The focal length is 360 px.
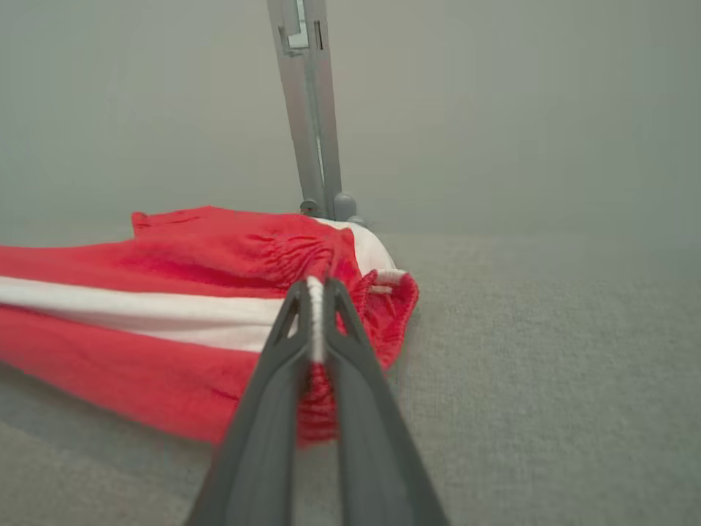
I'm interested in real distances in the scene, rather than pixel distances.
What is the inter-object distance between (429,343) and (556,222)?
479 millimetres

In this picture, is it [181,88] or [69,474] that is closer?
[69,474]

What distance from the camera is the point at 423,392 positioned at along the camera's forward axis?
0.20 meters

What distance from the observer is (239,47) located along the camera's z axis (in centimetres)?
49.8

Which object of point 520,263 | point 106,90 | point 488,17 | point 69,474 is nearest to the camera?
point 69,474

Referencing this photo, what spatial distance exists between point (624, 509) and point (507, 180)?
0.49 meters

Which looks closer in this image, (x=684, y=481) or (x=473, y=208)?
(x=684, y=481)

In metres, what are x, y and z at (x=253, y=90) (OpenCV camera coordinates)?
(-0.147, -0.265, 0.533)

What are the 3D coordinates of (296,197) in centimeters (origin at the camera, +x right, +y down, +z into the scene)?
(-9.7, -11.8, 64.4)

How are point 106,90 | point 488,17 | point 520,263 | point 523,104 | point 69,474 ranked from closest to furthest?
point 69,474 < point 520,263 < point 488,17 < point 523,104 < point 106,90

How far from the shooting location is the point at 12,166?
2.326 ft

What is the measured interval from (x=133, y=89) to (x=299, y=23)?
1.010ft

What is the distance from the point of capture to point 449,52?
0.48m

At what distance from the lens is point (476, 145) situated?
21.52 inches

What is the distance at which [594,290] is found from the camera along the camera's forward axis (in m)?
0.26

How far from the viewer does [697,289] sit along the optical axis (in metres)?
0.26

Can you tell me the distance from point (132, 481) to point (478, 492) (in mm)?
162

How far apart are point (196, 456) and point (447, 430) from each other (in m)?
0.13

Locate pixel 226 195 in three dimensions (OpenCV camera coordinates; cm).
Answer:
(-23.6, -12.9, 66.4)

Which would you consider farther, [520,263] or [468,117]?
[468,117]

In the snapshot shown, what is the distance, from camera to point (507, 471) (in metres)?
0.17

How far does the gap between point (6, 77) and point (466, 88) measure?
807mm

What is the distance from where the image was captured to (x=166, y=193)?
27.02 inches
